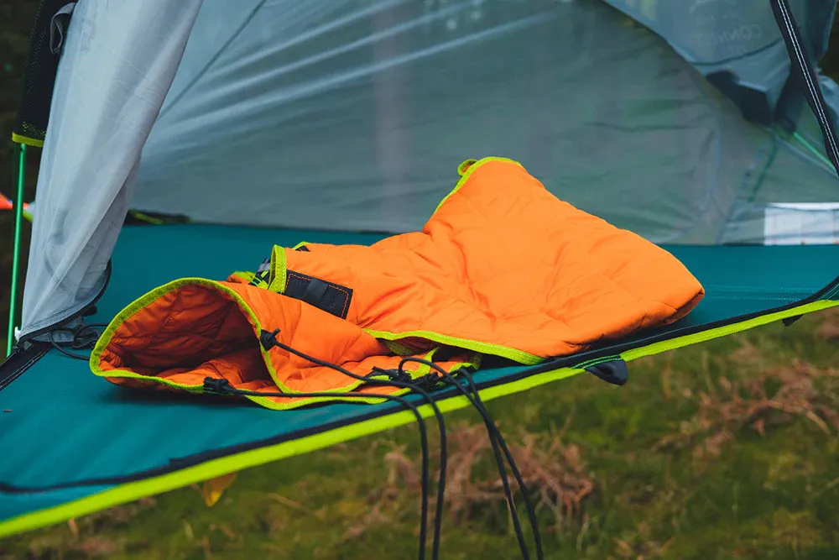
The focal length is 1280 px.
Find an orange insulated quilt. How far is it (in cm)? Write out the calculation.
Position in the image: (405, 300)
Edge pixels: (91, 359), (669, 254)
Size in pixels = sqrt((669 - 91)**2 + (359 - 254)**2) = 587 px
Real size ~ 67.4 cm
Depth = focal length * real size / size in pixels = 1280 * 67.4 / 587 = 147.0 cm
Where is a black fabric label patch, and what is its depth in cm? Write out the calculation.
Position in the image: (319, 293)
Edge pixels: (285, 280), (349, 305)
Size in pixels = sqrt((349 - 285)**2 + (305 - 280)**2) = 69 px
Real size ~ 7.7 cm
Depth = focal length * real size / size in pixels = 1280 * 7.7 / 69 = 142.8 cm
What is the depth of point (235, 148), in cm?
216.2
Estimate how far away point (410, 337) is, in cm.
142.4
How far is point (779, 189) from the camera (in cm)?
203.7
